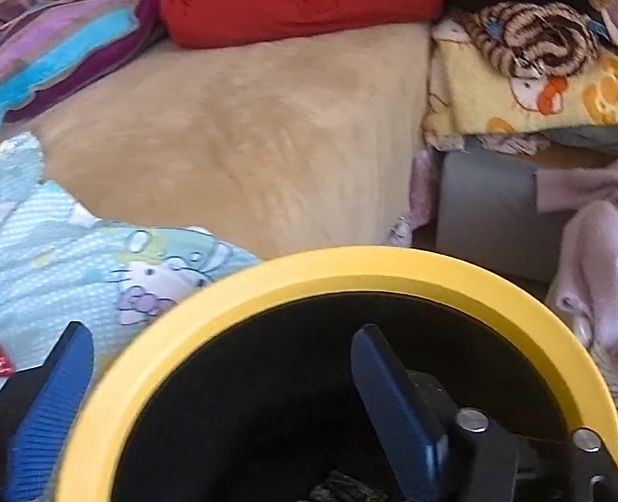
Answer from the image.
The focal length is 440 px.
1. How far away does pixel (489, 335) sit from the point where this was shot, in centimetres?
23.3 cm.
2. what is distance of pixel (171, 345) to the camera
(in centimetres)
23.2 cm.
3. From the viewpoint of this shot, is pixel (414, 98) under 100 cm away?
Yes.
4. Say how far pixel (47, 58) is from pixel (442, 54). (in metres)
0.695 m.
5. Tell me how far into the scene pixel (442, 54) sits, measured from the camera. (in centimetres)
66.0 cm.
